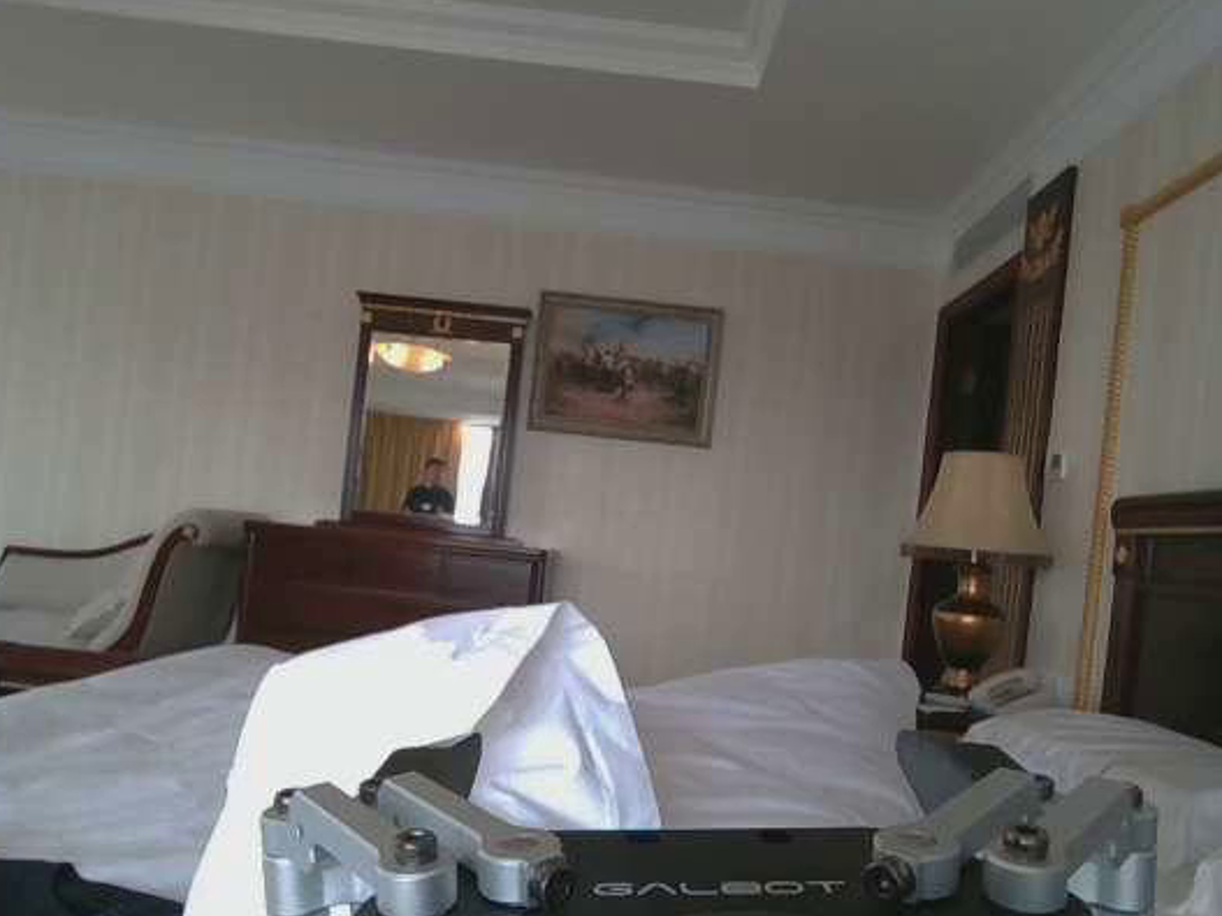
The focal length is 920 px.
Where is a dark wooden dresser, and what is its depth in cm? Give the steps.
Pixel: (330, 580)
Endpoints: (244, 586), (543, 586)
Apparent size = 543 - 244 = 299 px
True size ~ 112.5 cm
Depth = focal length * true size / apparent size = 920 * 112.5 / 299 = 346.2 cm
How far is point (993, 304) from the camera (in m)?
3.399
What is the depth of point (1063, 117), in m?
2.856
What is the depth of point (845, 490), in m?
3.926
